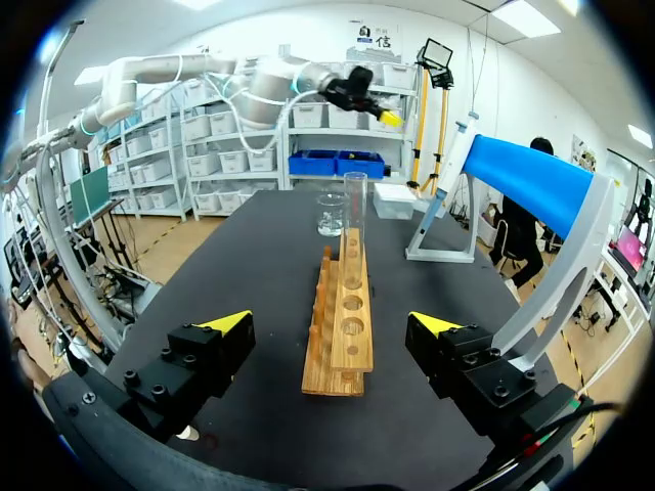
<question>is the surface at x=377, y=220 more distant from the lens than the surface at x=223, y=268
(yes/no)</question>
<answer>Yes</answer>
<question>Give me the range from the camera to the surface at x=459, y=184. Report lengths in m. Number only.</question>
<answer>2.229</answer>
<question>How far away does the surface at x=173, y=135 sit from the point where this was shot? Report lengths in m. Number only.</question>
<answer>1.823</answer>
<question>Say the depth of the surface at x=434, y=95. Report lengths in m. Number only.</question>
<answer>1.778</answer>
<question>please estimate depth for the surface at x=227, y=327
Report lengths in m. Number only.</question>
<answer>0.079</answer>
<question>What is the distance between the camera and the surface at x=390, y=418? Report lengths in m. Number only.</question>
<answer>0.166</answer>
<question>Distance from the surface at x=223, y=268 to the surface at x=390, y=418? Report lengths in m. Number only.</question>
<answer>0.379</answer>
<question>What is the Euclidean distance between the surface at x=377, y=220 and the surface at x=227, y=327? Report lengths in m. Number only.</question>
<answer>0.539</answer>
